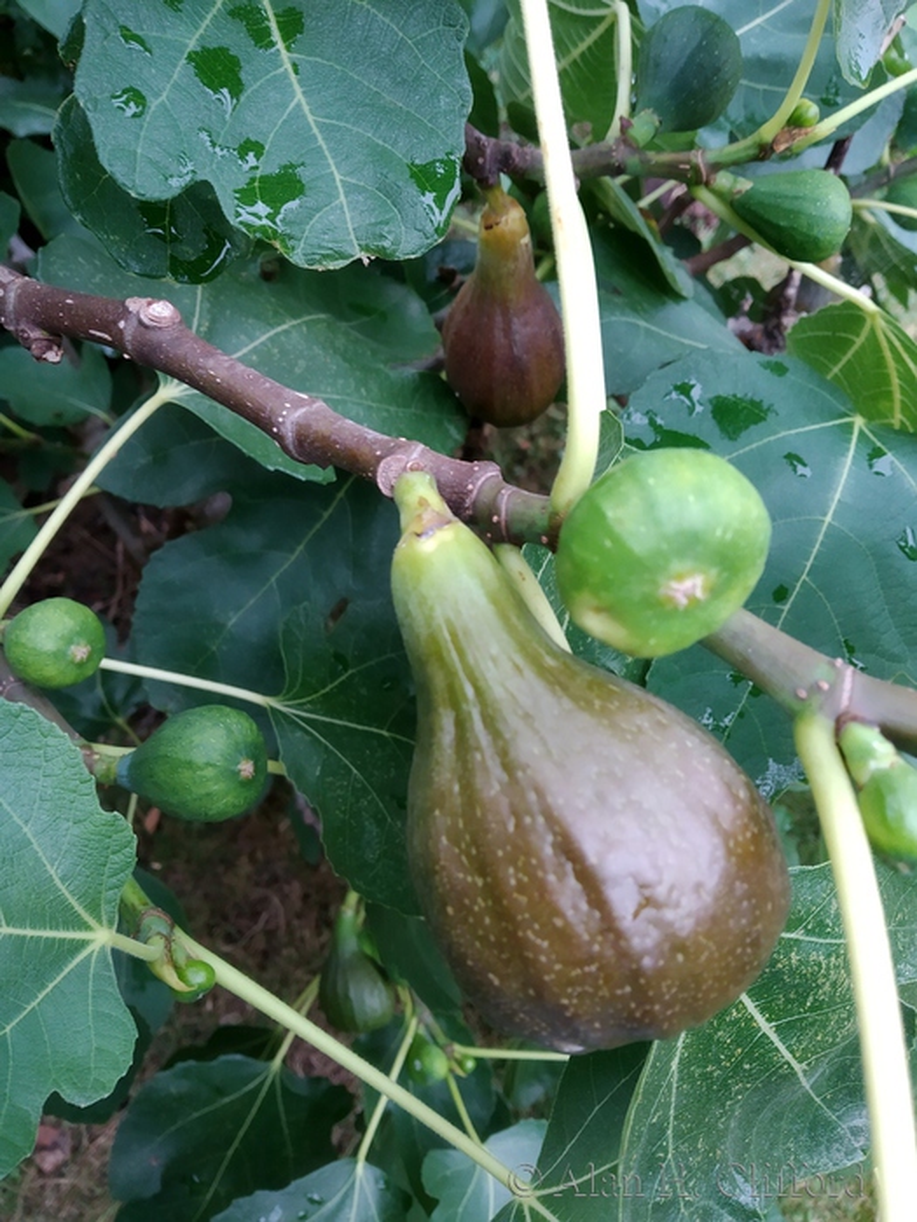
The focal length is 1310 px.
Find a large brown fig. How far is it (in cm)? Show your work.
Position in the image: (566, 816)
Opposite edges: (399, 486), (692, 1025)
Span in the image = √((692 - 399)² + (1025 - 486)²) = 613 px
Real span ≈ 7.3 cm
Distance from the camera = focal length · real span / span in the image = 1310 · 7.3 / 613 = 15.6 cm
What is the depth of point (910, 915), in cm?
22.1
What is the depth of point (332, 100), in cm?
20.3
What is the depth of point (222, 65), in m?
0.201
